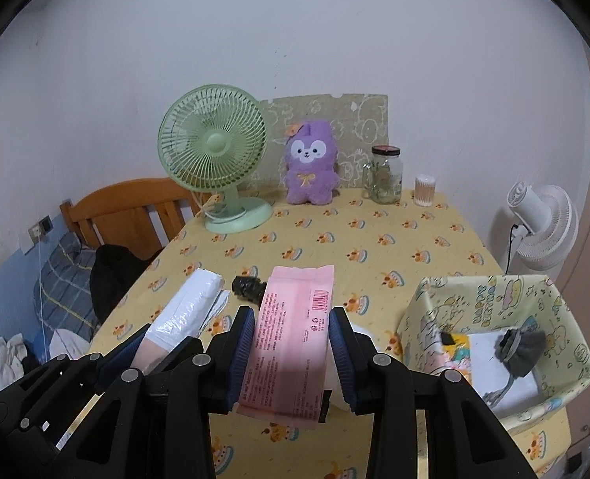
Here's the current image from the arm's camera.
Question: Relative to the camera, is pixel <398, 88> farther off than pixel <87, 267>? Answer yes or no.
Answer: No

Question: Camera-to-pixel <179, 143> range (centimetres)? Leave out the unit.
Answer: 38.8

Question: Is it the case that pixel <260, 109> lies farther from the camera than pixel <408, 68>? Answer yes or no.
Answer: No

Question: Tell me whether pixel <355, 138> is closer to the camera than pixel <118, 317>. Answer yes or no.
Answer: No

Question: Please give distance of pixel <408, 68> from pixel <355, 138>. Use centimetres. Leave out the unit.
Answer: 27.3

